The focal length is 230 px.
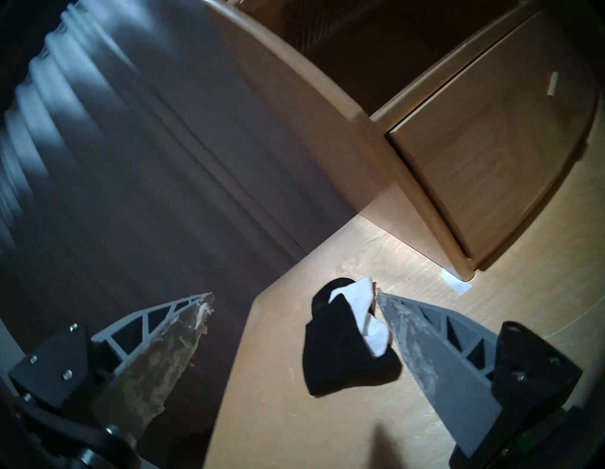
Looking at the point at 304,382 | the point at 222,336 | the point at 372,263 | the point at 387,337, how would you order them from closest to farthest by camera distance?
the point at 387,337 → the point at 304,382 → the point at 372,263 → the point at 222,336

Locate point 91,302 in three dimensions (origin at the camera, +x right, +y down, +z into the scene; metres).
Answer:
(-1.309, 0.437, 1.220)

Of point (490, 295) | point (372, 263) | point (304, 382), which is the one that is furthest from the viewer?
point (372, 263)

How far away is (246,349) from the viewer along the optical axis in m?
0.429

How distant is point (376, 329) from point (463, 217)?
5.40 inches

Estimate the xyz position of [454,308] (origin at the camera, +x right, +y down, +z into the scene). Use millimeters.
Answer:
(140, 68, 192)

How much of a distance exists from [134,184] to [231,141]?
1.773 ft

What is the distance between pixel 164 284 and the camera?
3.836ft

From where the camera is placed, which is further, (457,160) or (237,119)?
(237,119)

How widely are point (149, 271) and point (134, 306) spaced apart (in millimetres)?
271

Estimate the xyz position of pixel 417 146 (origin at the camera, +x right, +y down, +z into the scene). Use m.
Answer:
(0.093, -0.068, 0.173)

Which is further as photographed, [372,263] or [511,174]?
[372,263]

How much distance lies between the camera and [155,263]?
114.4 cm

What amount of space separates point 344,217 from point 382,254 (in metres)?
0.777

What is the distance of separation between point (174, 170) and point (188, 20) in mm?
759

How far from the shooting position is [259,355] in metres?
0.378

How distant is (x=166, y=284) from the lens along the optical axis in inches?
45.99

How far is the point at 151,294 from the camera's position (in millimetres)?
1183

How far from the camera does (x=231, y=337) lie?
48.99 inches

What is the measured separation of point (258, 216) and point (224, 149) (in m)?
0.347

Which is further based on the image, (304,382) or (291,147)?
(291,147)

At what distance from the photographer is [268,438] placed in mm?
217

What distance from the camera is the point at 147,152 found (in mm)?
1030
